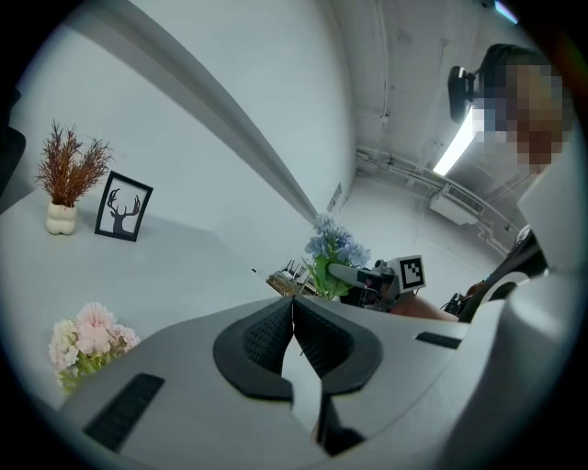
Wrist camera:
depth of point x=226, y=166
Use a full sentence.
From the viewpoint of this photo, point x=226, y=166 is 80.6 cm away.
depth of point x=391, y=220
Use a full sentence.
From the viewpoint of this photo, point x=391, y=220 is 258.0 cm away.
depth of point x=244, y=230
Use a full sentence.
From the viewpoint of this photo, point x=244, y=230 is 122.0 cm away.
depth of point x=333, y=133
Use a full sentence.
From the viewpoint of this photo, point x=333, y=133 is 141.1 cm away.
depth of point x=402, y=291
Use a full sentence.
From the viewpoint of this photo, point x=402, y=291 is 19.6 cm away.
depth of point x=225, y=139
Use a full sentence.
From the viewpoint of this photo, point x=225, y=139 is 70.5 cm away.
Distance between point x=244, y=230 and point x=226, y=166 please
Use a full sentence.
Between point x=244, y=230 and point x=226, y=166, the distance is 58.7 cm.
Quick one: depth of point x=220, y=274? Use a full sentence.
Measured from the camera, point x=220, y=274 is 50.7 cm away.
